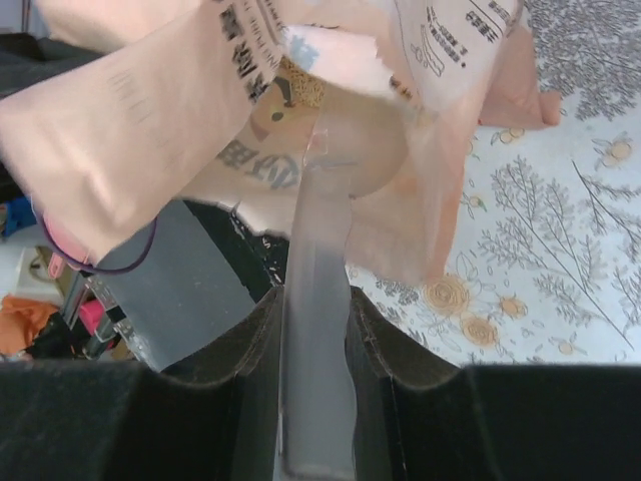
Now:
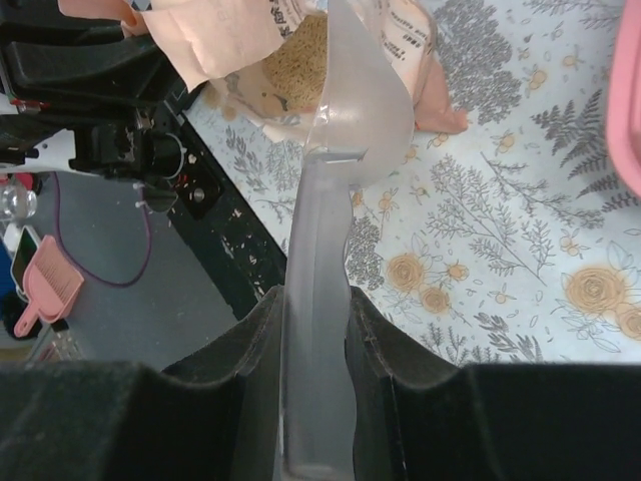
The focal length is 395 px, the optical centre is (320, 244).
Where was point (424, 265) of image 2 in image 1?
[470, 290]
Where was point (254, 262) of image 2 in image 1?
[268, 246]
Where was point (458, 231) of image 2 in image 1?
[520, 261]
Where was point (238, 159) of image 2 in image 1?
hidden
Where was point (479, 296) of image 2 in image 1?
[537, 339]
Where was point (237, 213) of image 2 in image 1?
hidden
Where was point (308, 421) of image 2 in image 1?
moved
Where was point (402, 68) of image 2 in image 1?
[463, 74]
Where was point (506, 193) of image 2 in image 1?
[600, 225]
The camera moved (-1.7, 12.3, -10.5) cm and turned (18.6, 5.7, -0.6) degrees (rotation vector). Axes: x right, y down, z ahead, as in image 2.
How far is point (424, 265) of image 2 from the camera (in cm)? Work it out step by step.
Same point in image 1: (470, 290)
Lens distortion: small
Corrected for the turn = (470, 290) rotated by (-18.6, -5.7, 0.6) degrees = (437, 428)
Parallax in y = 428 − 265 = 163 px
Pixels from centre = 428 − 244 = 184 px
Depth = (focal length × move down − pixels from centre × move ahead) ÷ parallax = (395 × 12.3 − 184 × (-10.5)) ÷ 163 = (4858.5 − (-1932)) ÷ 163 = 6790.5 ÷ 163 = 41.7 cm
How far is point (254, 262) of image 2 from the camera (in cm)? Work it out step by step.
Same point in image 1: (268, 246)
Lens distortion: small
Corrected for the turn = (268, 246) rotated by (-18.6, -5.7, 0.6) degrees = (222, 380)
Parallax in y = 380 − 262 = 118 px
Pixels from centre = 380 − 244 = 136 px
Depth = (focal length × move down − pixels from centre × move ahead) ÷ parallax = (395 × 12.3 − 136 × (-10.5)) ÷ 118 = (4858.5 − (-1428)) ÷ 118 = 6286.5 ÷ 118 = 53.3 cm
